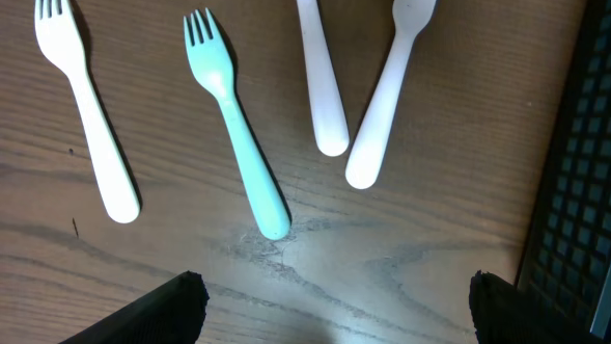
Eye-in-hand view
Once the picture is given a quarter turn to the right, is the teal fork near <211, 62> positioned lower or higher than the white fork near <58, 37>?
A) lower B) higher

A

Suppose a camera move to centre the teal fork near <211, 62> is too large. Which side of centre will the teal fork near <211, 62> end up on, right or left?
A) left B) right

B

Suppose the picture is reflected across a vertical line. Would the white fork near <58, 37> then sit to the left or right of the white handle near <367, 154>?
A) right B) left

A

